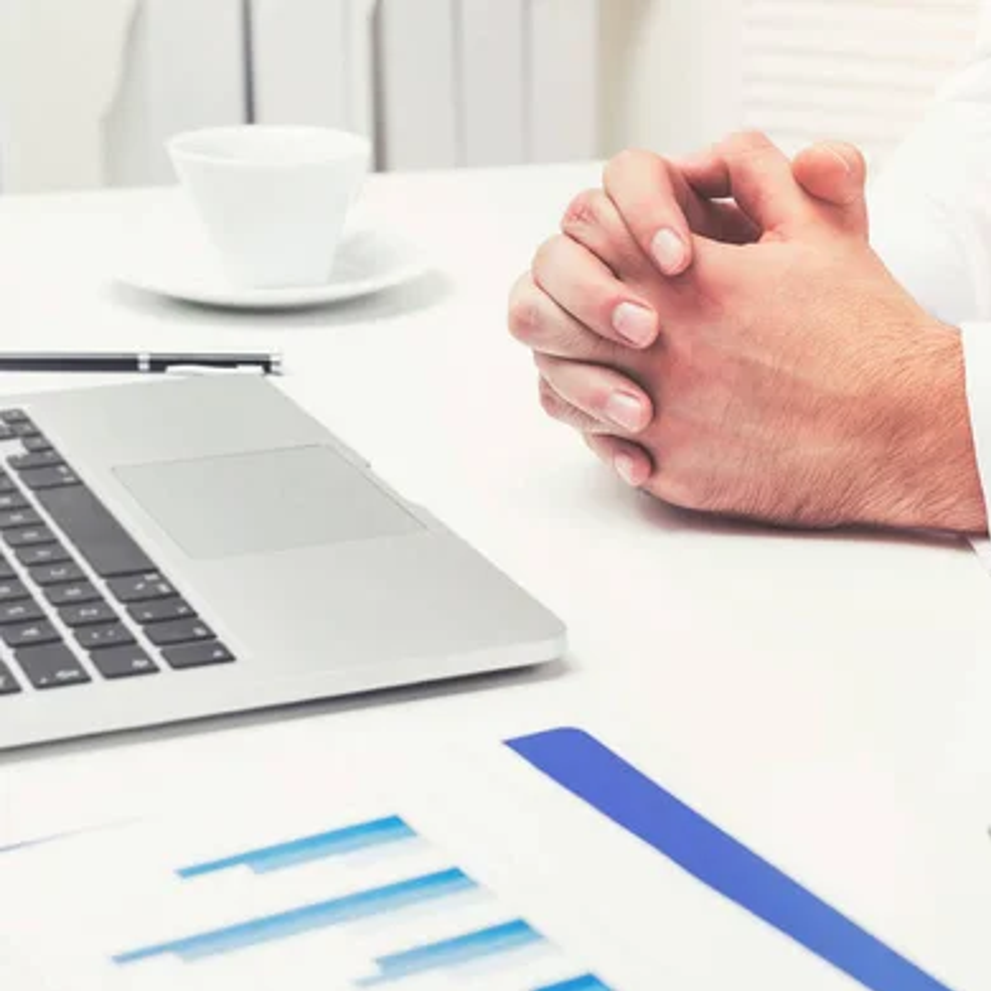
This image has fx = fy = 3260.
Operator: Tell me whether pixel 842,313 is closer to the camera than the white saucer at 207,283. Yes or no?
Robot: yes
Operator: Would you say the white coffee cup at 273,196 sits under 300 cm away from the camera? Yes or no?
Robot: yes
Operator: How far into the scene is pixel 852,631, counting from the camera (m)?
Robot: roughly 1.173 m
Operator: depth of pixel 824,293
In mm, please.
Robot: roughly 1309 mm
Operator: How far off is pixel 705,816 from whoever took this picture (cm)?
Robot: roughly 103.7 cm
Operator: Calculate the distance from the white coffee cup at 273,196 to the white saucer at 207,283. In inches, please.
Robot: roughly 2.2 in
